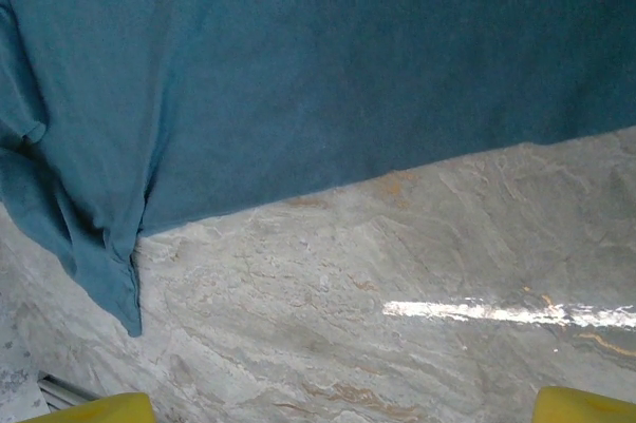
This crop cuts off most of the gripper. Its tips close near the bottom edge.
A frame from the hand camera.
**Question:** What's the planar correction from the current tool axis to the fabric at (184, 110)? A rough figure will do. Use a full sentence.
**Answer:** It's 8 cm to the left and 5 cm up in the gripper's frame.

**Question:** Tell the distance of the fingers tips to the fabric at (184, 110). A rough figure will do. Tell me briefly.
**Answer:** Close to 19 cm.

